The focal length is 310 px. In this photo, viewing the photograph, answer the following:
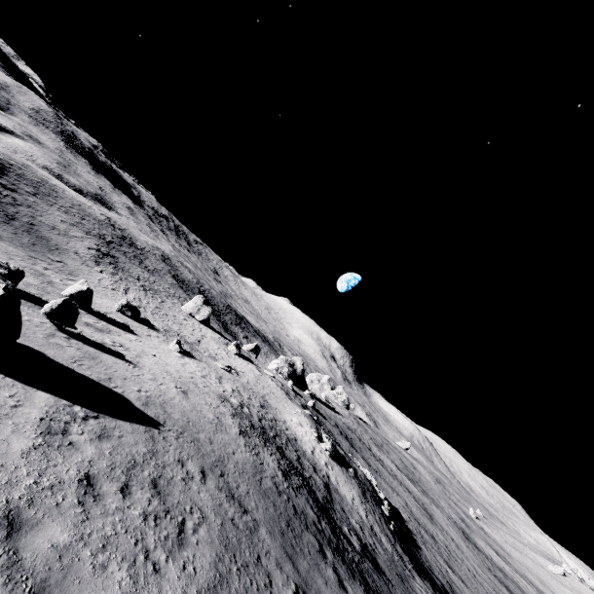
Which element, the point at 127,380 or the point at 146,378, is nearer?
the point at 127,380

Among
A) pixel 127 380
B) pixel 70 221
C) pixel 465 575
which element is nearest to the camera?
pixel 127 380

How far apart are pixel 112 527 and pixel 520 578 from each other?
112302mm

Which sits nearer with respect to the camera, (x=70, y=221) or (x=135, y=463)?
(x=135, y=463)

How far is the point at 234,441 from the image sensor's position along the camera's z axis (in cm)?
1743

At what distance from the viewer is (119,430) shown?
35.4 ft

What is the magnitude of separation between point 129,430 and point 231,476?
16.2 ft

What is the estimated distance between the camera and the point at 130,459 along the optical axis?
387 inches

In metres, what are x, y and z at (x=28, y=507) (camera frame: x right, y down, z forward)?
(-5.50, 4.33, 6.25)

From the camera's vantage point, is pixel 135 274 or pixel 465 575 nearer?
pixel 465 575

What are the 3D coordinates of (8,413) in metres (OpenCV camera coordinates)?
(-7.76, 3.15, 8.23)

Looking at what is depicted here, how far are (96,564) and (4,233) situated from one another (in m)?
41.5

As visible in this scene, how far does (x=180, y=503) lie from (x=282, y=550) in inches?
183

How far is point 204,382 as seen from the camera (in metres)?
25.6

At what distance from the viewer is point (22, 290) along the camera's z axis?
21057 mm

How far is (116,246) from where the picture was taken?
65.6m

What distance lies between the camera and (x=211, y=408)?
65.0ft

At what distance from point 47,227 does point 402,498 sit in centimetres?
7277

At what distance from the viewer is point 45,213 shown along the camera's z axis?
48.9 m

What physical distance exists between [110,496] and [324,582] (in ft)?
29.5

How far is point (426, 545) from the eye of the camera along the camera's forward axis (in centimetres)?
4096

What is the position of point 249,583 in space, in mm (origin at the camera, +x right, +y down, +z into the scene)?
(-1337, 8070, 8605)

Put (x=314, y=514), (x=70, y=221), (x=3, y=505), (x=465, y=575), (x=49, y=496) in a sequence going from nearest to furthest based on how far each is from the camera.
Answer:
(x=3, y=505) < (x=49, y=496) < (x=314, y=514) < (x=465, y=575) < (x=70, y=221)
